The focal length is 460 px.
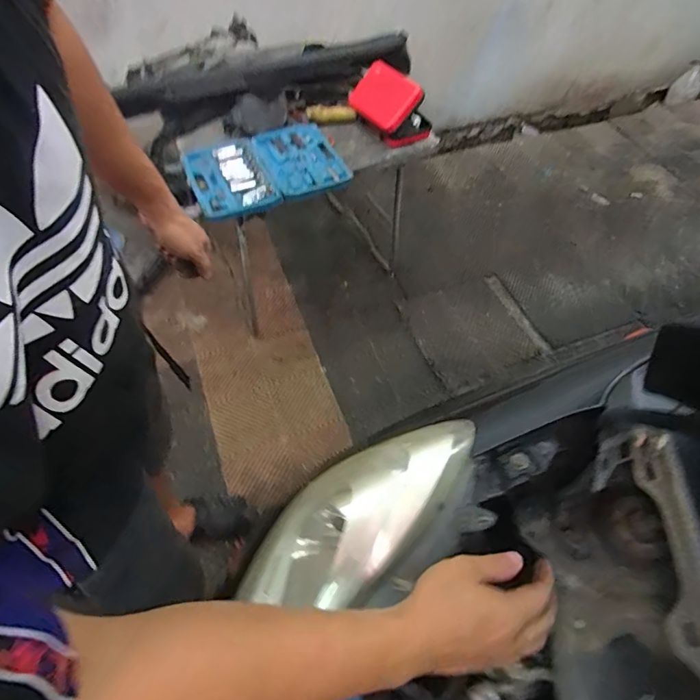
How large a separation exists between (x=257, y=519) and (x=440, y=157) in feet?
6.161

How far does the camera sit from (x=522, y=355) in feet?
5.541

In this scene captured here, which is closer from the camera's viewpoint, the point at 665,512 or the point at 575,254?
the point at 665,512

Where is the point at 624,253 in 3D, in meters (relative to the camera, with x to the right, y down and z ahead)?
(1.196, -0.422, 2.018)

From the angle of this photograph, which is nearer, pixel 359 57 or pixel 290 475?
pixel 290 475

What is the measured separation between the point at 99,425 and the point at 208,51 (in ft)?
4.468

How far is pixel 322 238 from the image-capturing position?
6.624 ft

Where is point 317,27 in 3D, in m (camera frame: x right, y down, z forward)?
(-0.121, -1.200, 1.721)

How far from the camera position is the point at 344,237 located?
2.005m

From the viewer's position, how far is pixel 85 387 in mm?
377

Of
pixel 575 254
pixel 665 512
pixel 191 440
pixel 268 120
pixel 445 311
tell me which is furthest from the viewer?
pixel 575 254

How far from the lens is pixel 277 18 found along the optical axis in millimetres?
1643

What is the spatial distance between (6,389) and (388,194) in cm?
197.4

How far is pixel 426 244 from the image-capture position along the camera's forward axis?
1.986 m

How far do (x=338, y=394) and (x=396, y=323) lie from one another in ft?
1.235

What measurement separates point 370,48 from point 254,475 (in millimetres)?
1473

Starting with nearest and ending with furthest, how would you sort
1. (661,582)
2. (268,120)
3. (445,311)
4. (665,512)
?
(665,512), (661,582), (268,120), (445,311)

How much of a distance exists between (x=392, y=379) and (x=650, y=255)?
1.309m

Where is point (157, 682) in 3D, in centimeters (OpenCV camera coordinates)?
(-13.3, 23.0, 32.1)

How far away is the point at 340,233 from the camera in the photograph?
2.021 meters

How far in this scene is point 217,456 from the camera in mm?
1450

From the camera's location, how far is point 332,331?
175.2cm

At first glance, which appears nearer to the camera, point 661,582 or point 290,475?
point 661,582
